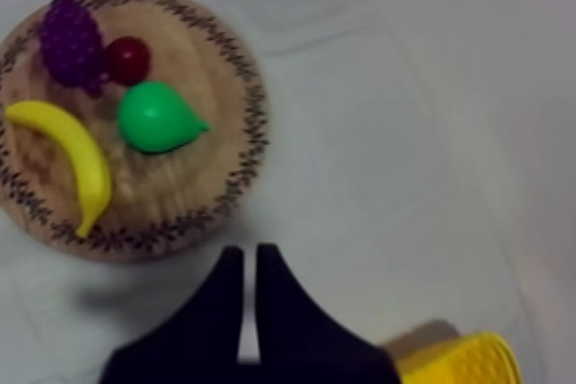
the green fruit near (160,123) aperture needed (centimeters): 6.2
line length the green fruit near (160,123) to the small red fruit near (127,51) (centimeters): 8.5
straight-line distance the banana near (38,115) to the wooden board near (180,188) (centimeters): 15.1
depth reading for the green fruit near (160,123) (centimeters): 34.9
